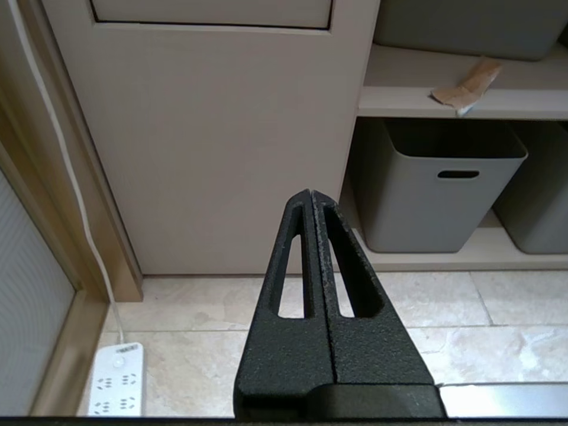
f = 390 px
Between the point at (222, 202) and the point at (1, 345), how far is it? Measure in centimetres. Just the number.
39.2
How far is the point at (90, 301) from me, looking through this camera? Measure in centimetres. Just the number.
75.9
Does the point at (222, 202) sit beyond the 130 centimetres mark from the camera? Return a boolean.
false
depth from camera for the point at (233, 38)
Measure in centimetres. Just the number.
49.5
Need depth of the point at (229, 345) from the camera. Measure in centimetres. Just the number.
79.3
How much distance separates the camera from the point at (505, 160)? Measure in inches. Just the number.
27.9
